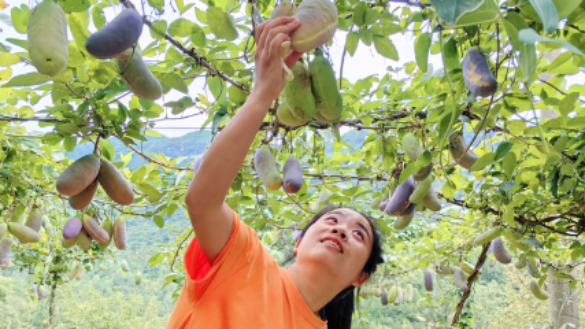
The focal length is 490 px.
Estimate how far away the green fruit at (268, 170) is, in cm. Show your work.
Endpoints: (258, 148), (275, 190)
True size ≈ 12.4 cm
Size in the image = √((275 − 258)² + (190 − 148)²) = 45 px
Distance = focal length × true size / size in the image = 490 × 12.4 / 45 = 135.0 cm
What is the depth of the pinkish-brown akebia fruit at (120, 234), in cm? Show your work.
Endpoints: (118, 215), (120, 249)
True size ≈ 14.3 cm
Size in the image = √((120 − 118)² + (249 − 215)²) = 34 px
Distance = focal length × true size / size in the image = 490 × 14.3 / 34 = 206.1 cm
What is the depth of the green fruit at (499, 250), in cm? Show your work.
Endpoints: (493, 239), (507, 264)
True size ≈ 14.4 cm
Size in the image = √((507 − 493)² + (264 − 239)²) = 29 px
Distance = focal length × true size / size in the image = 490 × 14.4 / 29 = 243.3 cm
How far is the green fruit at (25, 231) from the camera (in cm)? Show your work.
Endpoints: (7, 223), (38, 241)
True size ≈ 14.8 cm
Size in the image = √((38 − 7)² + (241 − 223)²) = 36 px
Distance = focal length × true size / size in the image = 490 × 14.8 / 36 = 201.4 cm
